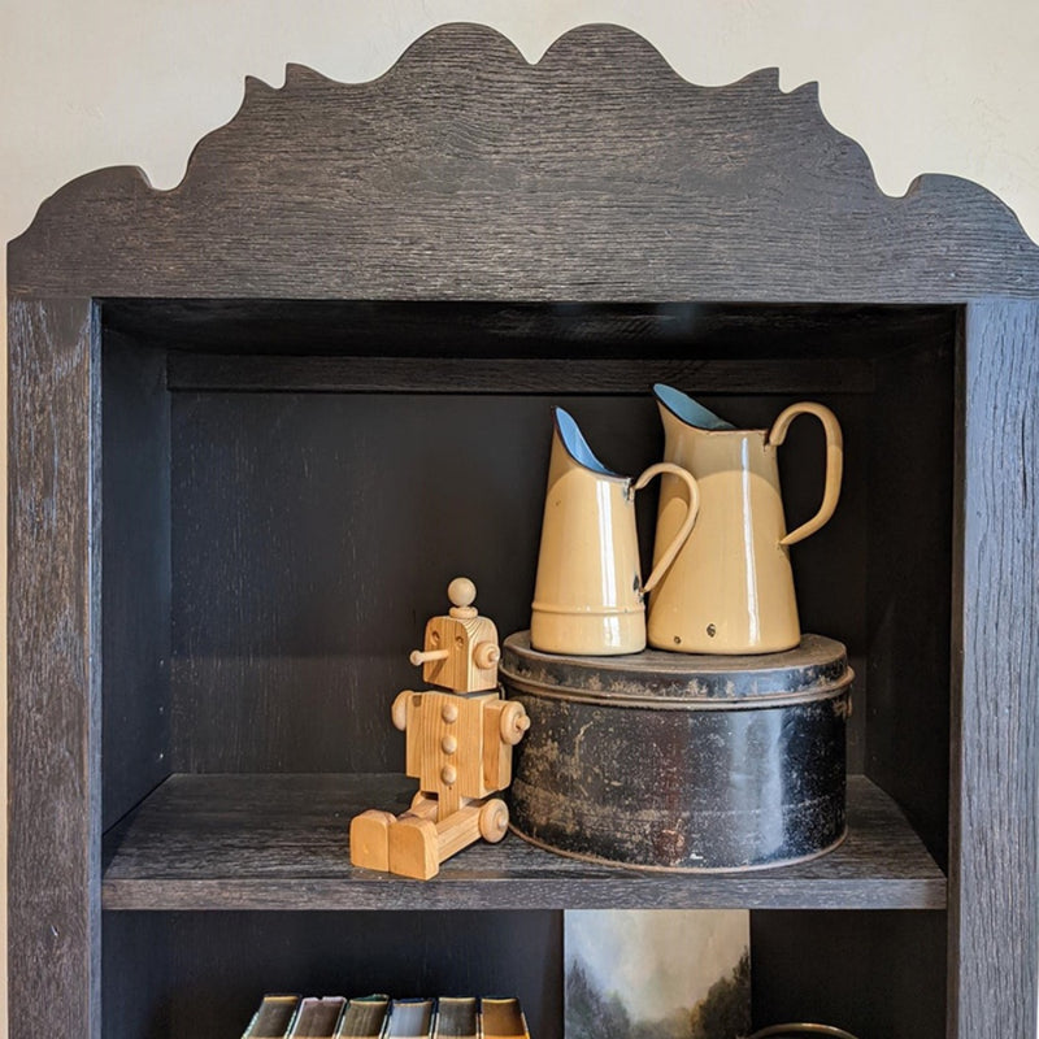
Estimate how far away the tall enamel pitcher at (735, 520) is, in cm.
86.9
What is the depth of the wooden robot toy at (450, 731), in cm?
83.5
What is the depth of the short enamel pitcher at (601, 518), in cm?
84.8
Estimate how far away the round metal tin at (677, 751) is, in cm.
77.9
